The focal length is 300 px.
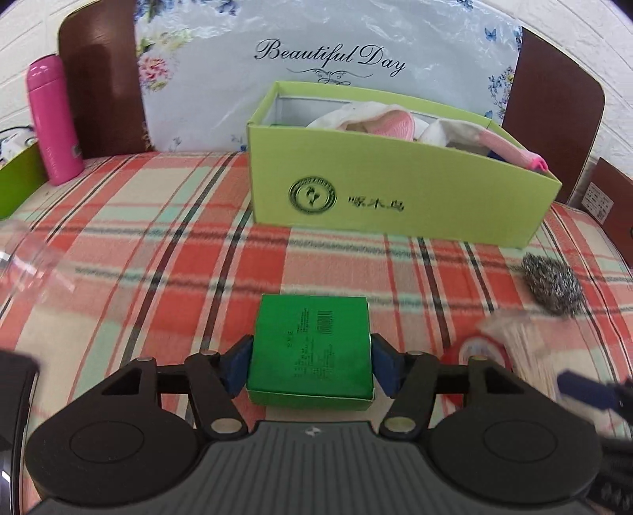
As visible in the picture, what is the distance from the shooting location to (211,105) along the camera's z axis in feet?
1.024

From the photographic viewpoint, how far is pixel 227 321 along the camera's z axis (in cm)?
17.8

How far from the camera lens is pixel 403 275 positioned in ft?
0.706

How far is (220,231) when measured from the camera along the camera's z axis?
0.231m

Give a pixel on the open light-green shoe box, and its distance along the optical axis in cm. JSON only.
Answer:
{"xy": [396, 198], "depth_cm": 21.8}

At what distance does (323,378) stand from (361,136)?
0.491ft

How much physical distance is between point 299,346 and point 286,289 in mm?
72

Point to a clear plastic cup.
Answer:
(32,261)

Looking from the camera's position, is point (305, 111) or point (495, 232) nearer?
point (495, 232)

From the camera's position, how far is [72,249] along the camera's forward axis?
0.203 m

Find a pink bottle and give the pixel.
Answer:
[54,123]

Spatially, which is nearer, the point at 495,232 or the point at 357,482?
the point at 357,482

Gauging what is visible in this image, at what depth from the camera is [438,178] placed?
200 millimetres

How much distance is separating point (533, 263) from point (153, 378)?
0.926 feet

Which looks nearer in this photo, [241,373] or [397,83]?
[241,373]

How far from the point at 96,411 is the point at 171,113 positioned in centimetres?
37.7

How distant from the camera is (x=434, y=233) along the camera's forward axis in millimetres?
244

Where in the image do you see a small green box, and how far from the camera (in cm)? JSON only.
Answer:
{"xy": [313, 341], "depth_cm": 13.2}

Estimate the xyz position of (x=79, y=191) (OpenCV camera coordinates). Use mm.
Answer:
(-286, -94, 269)

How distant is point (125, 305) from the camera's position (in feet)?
0.576

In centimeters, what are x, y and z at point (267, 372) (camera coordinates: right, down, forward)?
(-2.0, 4.6, 12.2)
